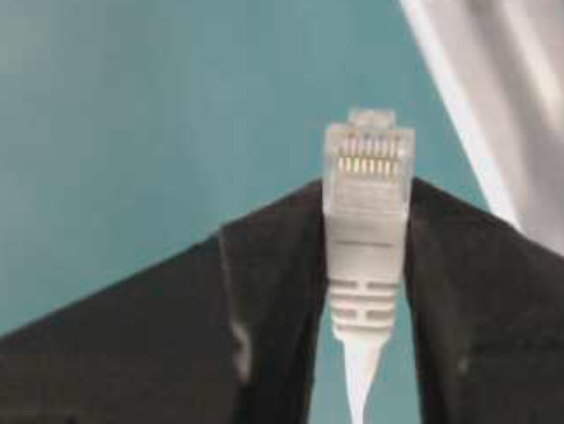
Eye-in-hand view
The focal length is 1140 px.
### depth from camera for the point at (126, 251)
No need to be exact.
26 cm.

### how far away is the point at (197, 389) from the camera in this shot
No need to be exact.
About 8 cm from the camera.

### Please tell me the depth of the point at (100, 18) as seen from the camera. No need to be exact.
Roughly 26 cm.

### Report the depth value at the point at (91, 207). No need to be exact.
Depth: 26 cm.

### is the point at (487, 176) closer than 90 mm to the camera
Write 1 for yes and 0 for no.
0

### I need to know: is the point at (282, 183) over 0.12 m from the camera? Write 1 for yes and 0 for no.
1

